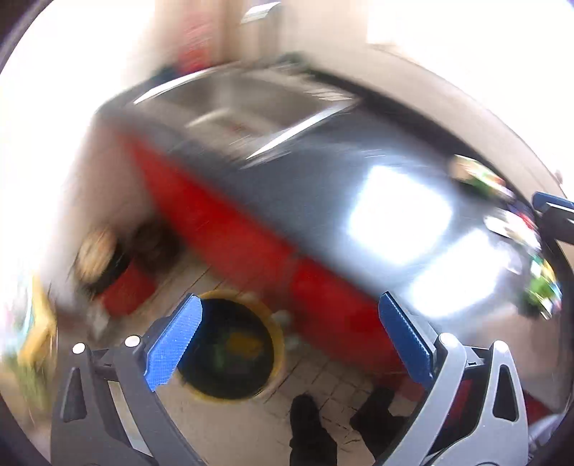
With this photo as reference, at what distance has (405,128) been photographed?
1.362ft

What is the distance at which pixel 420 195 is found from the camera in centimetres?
28.4

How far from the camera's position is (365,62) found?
1.371 ft

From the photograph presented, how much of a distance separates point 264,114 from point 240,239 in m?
0.39

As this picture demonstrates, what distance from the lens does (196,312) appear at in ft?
0.32

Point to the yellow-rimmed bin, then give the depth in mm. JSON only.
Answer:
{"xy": [230, 346], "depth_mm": 534}

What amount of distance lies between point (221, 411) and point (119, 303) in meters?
0.58

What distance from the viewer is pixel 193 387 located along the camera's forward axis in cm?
32.4

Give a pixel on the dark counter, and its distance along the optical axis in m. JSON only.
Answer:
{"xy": [323, 171], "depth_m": 0.284}

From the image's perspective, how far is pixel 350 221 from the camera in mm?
241

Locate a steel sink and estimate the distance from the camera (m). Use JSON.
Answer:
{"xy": [250, 104], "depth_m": 0.578}

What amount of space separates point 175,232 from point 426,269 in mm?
930

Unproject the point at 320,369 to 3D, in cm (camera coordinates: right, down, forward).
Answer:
(13.3, 51.6, 73.2)

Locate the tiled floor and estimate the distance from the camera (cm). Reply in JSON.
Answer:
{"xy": [315, 376], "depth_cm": 71.6}

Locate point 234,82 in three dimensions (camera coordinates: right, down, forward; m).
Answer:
(-0.158, -0.464, 0.546)

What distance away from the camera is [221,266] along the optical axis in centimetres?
72.4

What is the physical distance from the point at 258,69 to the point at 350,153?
0.47m

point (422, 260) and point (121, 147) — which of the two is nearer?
point (422, 260)

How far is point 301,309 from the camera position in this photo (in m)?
0.48

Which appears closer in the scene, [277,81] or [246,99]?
[277,81]
